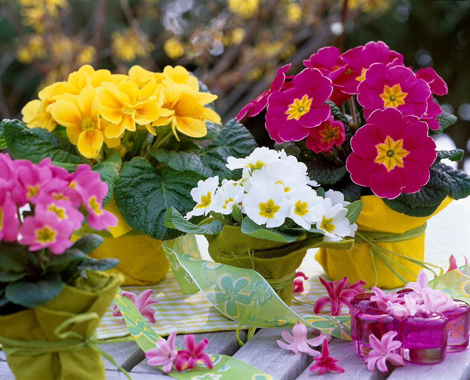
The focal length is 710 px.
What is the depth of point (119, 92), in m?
0.619
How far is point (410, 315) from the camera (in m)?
0.514
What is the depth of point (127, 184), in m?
0.619
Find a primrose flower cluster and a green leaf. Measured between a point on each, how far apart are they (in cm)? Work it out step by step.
Primrose flower cluster: at (383, 114), depth ≈ 58.3 cm
Green leaf: at (153, 196), depth ≈ 63.1 cm
Gap in the image plane ≈ 20.8 cm
Depth gap = 63.1 - 58.3 = 4.8 cm
Total distance = √(gap in the image plane² + depth gap²) = √(20.8² + 4.8²) = 21.3 cm
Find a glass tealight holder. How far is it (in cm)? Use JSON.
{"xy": [424, 337], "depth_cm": 51.2}
